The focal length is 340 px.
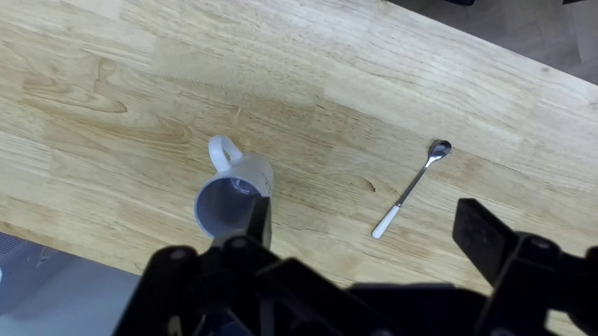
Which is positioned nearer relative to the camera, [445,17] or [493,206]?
[493,206]

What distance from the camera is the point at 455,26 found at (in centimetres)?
116.6

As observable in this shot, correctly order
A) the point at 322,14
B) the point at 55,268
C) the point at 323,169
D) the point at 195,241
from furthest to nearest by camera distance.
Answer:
1. the point at 55,268
2. the point at 195,241
3. the point at 323,169
4. the point at 322,14

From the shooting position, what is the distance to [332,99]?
0.467m

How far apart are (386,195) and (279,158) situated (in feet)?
0.547

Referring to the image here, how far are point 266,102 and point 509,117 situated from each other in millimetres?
331

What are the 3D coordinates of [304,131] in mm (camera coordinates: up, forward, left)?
(54, 483, -6)

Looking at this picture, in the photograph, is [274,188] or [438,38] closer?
[438,38]

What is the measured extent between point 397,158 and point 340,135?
0.089 metres

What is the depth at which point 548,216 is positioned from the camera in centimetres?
50.7

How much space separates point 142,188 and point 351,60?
358 millimetres

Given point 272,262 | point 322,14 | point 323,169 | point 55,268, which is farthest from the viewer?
point 55,268

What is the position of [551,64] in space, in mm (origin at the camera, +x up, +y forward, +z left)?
(367, 1195, -877)

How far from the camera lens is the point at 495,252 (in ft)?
0.420

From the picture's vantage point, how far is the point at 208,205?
16.19 inches

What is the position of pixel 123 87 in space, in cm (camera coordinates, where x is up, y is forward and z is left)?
(11.4, 47.4, 24.4)

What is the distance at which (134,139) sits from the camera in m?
0.497

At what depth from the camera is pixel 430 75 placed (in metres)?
0.452

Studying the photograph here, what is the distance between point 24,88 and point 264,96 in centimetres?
33.7

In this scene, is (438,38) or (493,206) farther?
(493,206)

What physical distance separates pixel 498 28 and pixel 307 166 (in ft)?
3.440

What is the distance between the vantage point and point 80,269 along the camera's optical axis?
3.963 feet

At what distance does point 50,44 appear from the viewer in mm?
459
